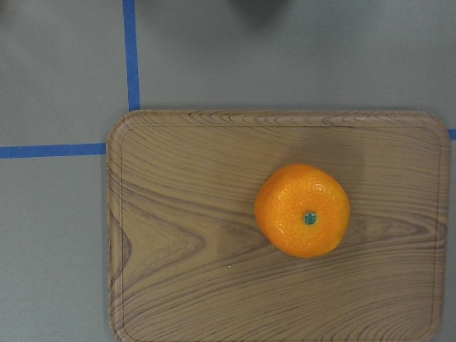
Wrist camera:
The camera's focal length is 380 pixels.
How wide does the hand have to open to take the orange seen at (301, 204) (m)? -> 0.071 meters
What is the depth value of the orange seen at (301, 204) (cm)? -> 28.8 centimeters
